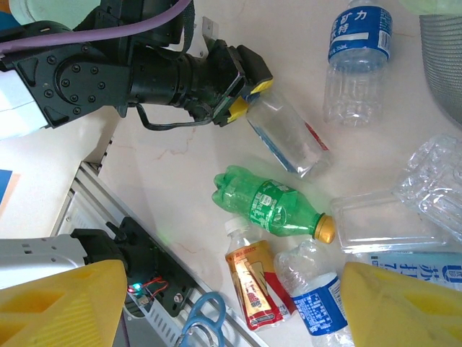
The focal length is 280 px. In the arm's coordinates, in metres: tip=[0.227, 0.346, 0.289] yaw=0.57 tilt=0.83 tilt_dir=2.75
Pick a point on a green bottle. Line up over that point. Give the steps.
Green bottle: pixel (267, 206)
Spot straight below the gripper: (349, 243)
Offset right in the picture ≈ -0.085 m
Offset up in the picture ≈ 0.038 m
Picture right, in the arm's axes = (cos(yaw), sin(yaw)) = (cos(0.57), sin(0.57)) = (0.842, 0.540)
Picture up, in the arm's axes = (-sin(yaw), cos(yaw)) = (-0.540, 0.842)
Move = offset right × picture right + offset up × picture up = -0.085 × (0.842, 0.540) + 0.038 × (-0.540, 0.842) = (-0.092, -0.014) m
Goal = tip + move = (0.227, 0.346) + (-0.092, -0.014) = (0.135, 0.332) m
Distance to move = √((-0.092)² + (-0.014)²) = 0.093 m
Already lined up (within 0.02 m)? 0.093 ≥ 0.02, so no
